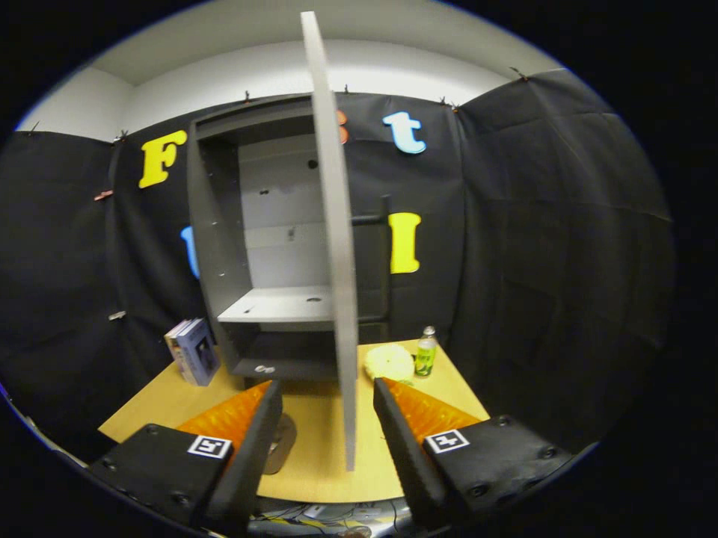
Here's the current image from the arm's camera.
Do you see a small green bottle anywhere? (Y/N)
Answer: Y
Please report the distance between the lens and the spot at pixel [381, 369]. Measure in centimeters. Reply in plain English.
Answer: Along the camera's viewing axis, the spot at pixel [381, 369] is 69.9cm out.
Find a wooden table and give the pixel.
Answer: [170, 403]
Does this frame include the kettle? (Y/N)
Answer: N
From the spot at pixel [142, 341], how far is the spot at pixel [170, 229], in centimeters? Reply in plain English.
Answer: Going straight from the spot at pixel [142, 341] to the spot at pixel [170, 229] covers 64.3cm.
